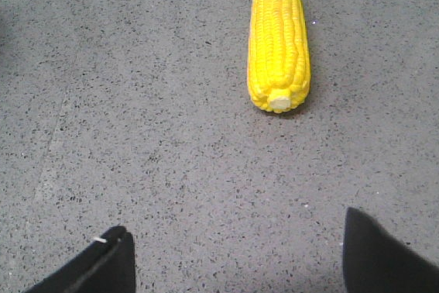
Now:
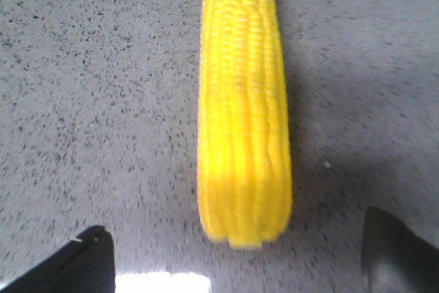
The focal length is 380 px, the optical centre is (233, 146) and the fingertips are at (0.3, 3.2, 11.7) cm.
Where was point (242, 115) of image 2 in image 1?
[278, 24]
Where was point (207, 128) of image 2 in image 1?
[255, 36]
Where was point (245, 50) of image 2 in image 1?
out of view
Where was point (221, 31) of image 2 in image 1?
out of view
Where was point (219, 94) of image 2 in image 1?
[263, 19]
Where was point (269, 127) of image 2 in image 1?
[295, 32]
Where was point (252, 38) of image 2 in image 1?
out of view
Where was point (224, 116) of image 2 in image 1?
[266, 27]
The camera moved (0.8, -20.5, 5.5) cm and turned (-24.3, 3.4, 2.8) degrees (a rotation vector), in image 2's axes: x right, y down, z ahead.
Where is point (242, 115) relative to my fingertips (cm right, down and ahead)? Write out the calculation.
Match in image 1: (278, 24)
Lens distortion: small
Corrected for the turn = (278, 24) rotated by (24.3, -3.4, -2.8) degrees = (252, -198)
Shift in y = -198 − 115 = -313 px
Pixels from centre = -198 − 146 = -344 px
Depth = (focal length × move down − pixels from centre × move ahead) ÷ shift = (380 × (-20.5) − (-344) × 5.5) ÷ (-313) = (-7790 − (-1892)) ÷ (-313) = -5898 ÷ (-313) = 18.8 cm
Right of the camera = (x − centre x) × depth ÷ focal length = (242 − 233) × 18.8 ÷ 380 = 0.4 cm
Down from the camera = (y − centre y) × depth ÷ focal length = (115 − 146) × 18.8 ÷ 380 = -1.5 cm
Offset = (right, down, depth) − fingertips = (0.4, -1.5, 18.8) − (0.3, 3.2, 11.7) = (0.1, -4.7, 7.1) cm
Between the fingers? no
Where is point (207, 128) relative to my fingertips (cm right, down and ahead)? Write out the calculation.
Match in image 1: (255, 36)
Lens distortion: small
Corrected for the turn = (255, 36) rotated by (24.3, -3.4, -2.8) degrees = (223, -178)
Shift in y = -178 − 128 = -306 px
Pixels from centre = -178 − 146 = -324 px
Depth = (focal length × move down − pixels from centre × move ahead) ÷ shift = (380 × (-20.5) − (-324) × 5.5) ÷ (-306) = (-7790 − (-1782)) ÷ (-306) = -6008 ÷ (-306) = 19.6 cm
Right of the camera = (x − centre x) × depth ÷ focal length = (207 − 233) × 19.6 ÷ 380 = -1.3 cm
Down from the camera = (y − centre y) × depth ÷ focal length = (128 − 146) × 19.6 ÷ 380 = -0.9 cm
Offset = (right, down, depth) − fingertips = (-1.3, -0.9, 19.6) − (0.3, 3.2, 11.7) = (-1.6, -4.1, 7.9) cm
Between the fingers? no
